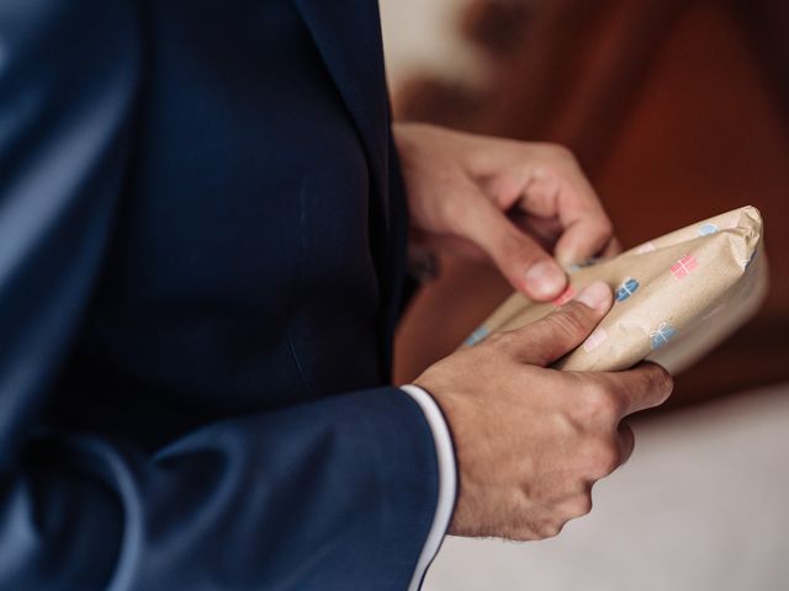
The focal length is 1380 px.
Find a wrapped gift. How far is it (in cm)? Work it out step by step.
Position in the image: (662, 298)
Edge pixels: (467, 342), (766, 259)
Span in the image = sqrt((766 - 467)^2 + (342 - 259)^2) = 310 px
True span ≈ 15.5 cm
Depth = focal length * true span / span in the image = 1380 * 15.5 / 310 = 69.0 cm
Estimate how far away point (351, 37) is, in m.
0.689
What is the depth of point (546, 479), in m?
0.679
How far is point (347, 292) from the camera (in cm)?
72.9
